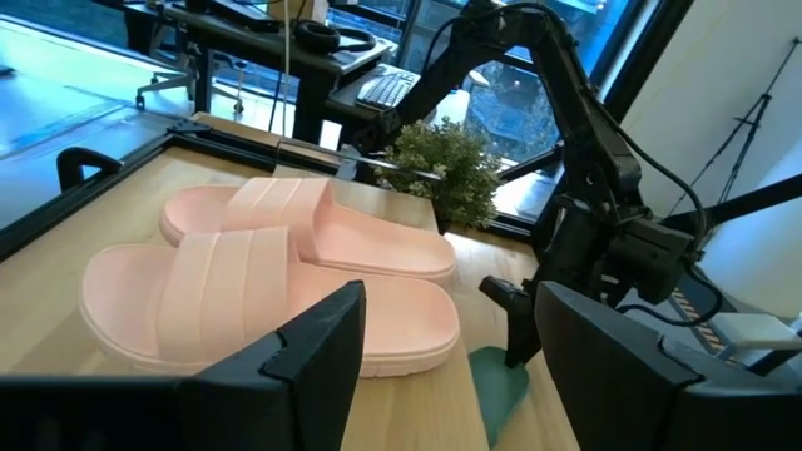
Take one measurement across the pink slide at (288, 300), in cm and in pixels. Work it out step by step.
Physical span ≈ 24.3 cm
Endpoints: (83, 297), (453, 304)
Span in the image = sqrt((453 - 83)^2 + (304 - 297)^2) = 370 px
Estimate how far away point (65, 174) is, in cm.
57.2
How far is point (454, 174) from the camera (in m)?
0.57
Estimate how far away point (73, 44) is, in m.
3.05
